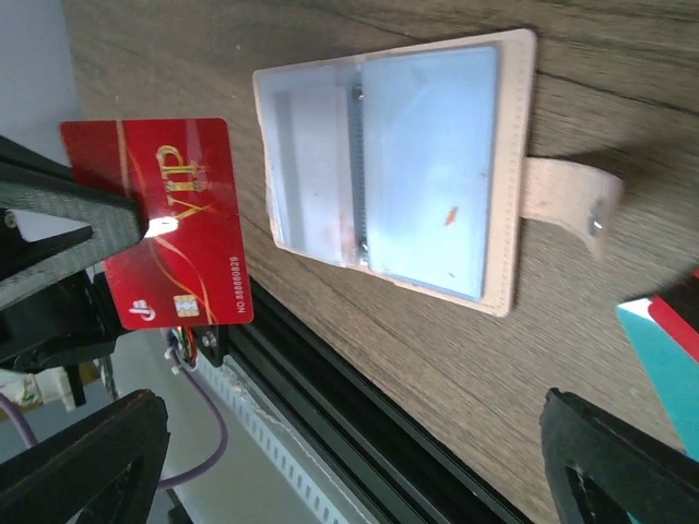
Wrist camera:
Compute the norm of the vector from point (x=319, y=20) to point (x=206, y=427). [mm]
451
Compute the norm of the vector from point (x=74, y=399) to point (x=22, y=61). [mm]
1073
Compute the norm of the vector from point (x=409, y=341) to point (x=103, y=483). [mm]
164
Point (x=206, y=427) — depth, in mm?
494
